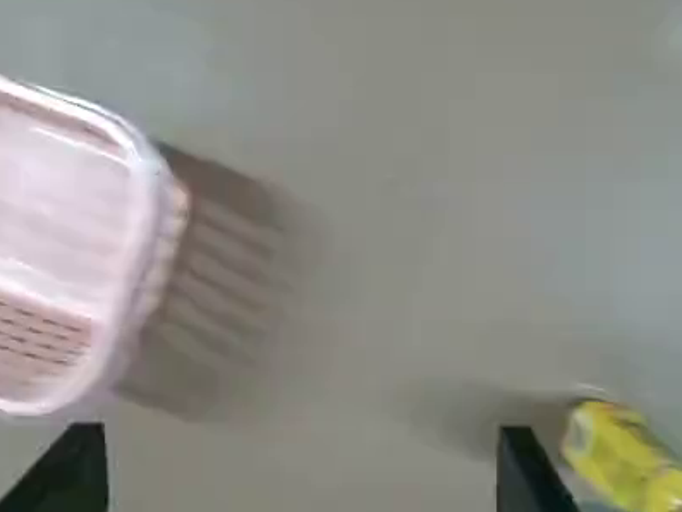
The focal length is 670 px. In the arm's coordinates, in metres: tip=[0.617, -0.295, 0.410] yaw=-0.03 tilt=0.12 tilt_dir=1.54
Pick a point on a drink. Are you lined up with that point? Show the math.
Drink: pixel (648, 476)
Going straight down, the gripper lands at: (340, 276)
Offset right in the image ~ 0.192 m
Offset up in the image ~ -0.108 m
Image right, in the arm's axes = (cos(yaw), sin(yaw)) = (cos(-0.03), sin(-0.03)) = (1.000, -0.030)
Image up, in the arm's axes = (-sin(yaw), cos(yaw)) = (0.030, 1.000)
Move = offset right * image right + offset up * image up = 0.192 * (1.000, -0.030) + (-0.108) * (0.030, 1.000) = (0.189, -0.114) m
New position = tip + move = (0.617, -0.295) + (0.189, -0.114) = (0.806, -0.409) m
Length of the move = sqrt(0.189**2 + (-0.114)**2) = 0.221 m
Lined up (within 0.02 m)? 0.221 >= 0.02, so no
